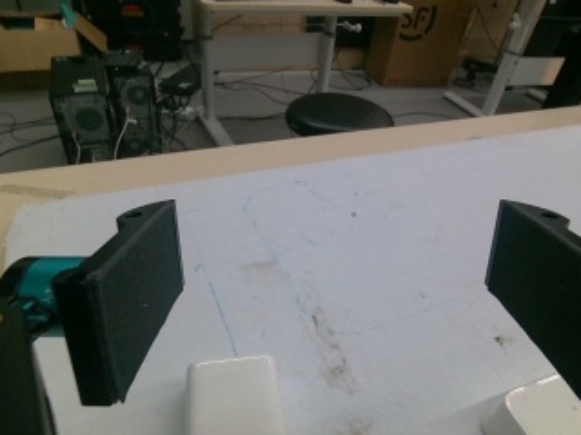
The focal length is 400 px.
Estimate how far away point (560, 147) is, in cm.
53.3
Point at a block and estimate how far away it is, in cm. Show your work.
Pixel: (236, 397)
Endpoints: (187, 395), (278, 395)
Apparent span = 278 − 187 = 91 px
Real span ≈ 4.5 cm
Distance = focal length × real span ÷ apparent span = 400 × 4.5 ÷ 91 = 19.8 cm
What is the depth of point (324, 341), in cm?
25.7
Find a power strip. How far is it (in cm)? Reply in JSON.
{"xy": [552, 414], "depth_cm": 20.0}
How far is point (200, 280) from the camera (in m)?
0.287
